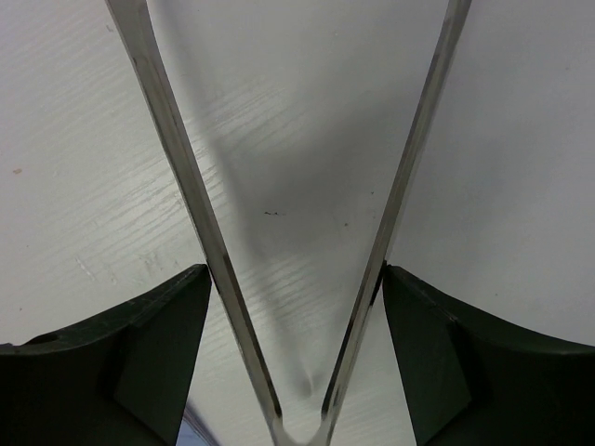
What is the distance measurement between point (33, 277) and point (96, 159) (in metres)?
0.073

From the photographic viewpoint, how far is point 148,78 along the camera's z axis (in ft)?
0.516

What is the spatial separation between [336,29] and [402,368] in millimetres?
133

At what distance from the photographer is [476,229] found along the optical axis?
0.560ft

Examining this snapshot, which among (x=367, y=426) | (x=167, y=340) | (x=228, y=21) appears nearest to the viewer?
(x=167, y=340)

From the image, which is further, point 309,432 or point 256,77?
point 309,432

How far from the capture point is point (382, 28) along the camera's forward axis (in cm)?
14.9

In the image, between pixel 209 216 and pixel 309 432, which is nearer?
pixel 209 216

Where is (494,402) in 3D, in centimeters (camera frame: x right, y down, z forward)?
(3.5, 3.2, 6.4)

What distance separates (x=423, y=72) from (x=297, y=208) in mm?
80

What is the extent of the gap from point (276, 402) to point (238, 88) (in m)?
0.164

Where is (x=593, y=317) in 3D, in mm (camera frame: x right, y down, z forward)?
(150, 48, 181)

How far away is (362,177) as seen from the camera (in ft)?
0.544

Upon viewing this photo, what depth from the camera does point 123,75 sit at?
0.516ft

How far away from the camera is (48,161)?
0.169m

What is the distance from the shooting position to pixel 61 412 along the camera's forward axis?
2.40 inches

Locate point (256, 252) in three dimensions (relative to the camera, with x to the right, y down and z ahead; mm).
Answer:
(-18, 15, 177)

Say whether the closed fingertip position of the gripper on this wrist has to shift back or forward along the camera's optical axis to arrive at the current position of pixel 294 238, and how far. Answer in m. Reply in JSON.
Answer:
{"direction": "forward", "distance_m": 0.026}

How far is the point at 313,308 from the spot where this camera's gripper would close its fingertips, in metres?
0.044

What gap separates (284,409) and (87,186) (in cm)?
15.5

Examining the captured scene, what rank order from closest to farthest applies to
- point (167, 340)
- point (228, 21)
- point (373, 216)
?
1. point (167, 340)
2. point (228, 21)
3. point (373, 216)

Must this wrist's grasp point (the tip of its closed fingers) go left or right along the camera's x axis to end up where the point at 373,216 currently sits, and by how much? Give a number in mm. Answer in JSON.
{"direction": "right", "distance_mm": 37}

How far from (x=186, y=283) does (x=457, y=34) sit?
14.4 cm

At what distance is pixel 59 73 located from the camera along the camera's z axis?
158 millimetres

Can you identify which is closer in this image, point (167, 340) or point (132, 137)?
point (167, 340)

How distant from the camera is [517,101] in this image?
0.155 metres

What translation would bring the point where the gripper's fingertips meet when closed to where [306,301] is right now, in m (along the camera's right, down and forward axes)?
(0.006, 0.019, 0.034)
